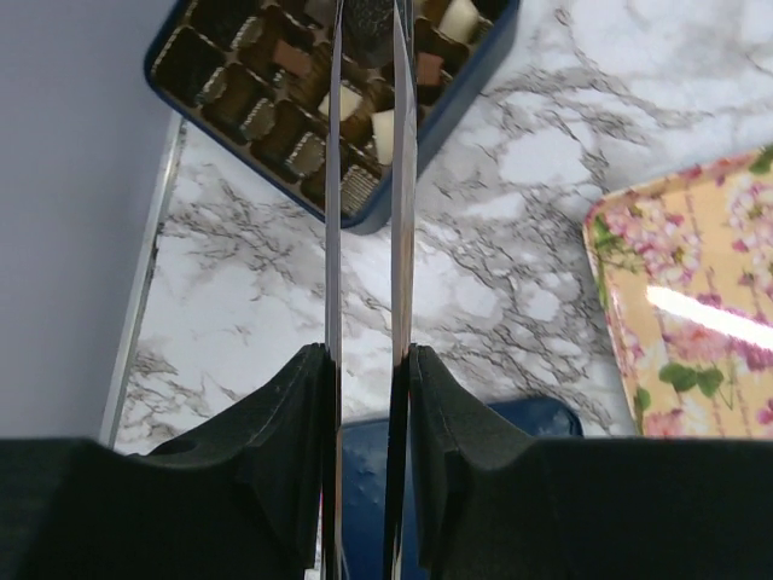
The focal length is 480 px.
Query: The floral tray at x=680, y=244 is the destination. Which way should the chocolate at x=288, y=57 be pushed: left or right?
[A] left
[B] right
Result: [B] right
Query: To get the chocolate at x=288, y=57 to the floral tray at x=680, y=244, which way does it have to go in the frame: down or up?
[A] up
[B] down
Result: [B] down
